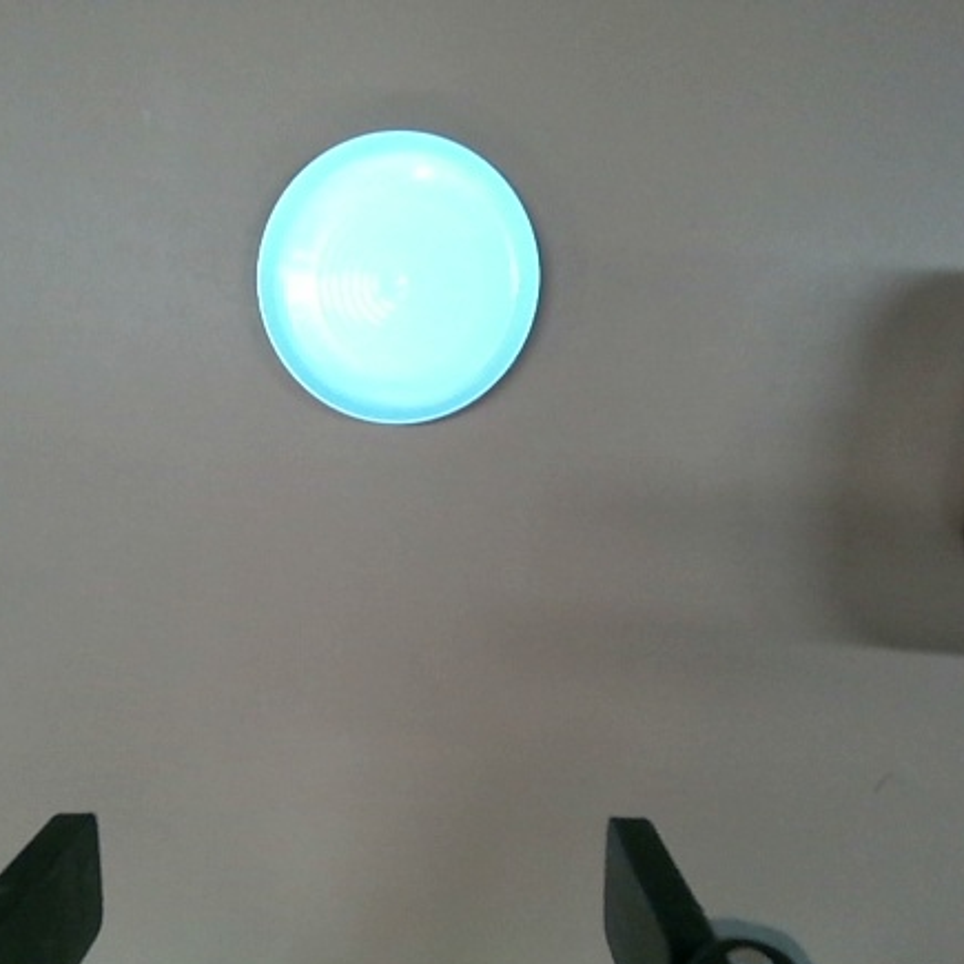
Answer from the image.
To fit around the blue plate seen at (395, 264), the fingers should spread 7 inches.
